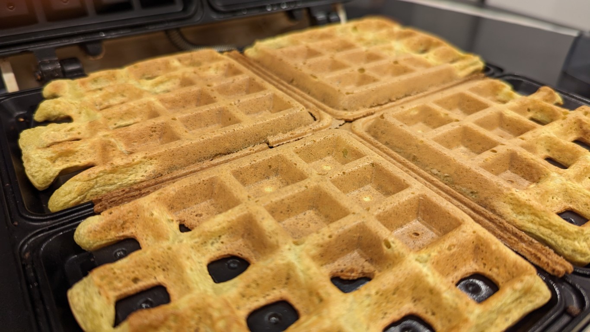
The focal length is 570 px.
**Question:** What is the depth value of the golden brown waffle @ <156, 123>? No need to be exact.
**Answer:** Approximately 21 centimetres

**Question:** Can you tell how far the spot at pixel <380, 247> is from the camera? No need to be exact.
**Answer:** Approximately 16 centimetres

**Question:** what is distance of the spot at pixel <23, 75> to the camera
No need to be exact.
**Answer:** Approximately 25 centimetres

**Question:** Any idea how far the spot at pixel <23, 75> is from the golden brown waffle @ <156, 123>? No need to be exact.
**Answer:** Approximately 8 centimetres

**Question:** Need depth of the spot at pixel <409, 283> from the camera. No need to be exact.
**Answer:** Approximately 16 centimetres

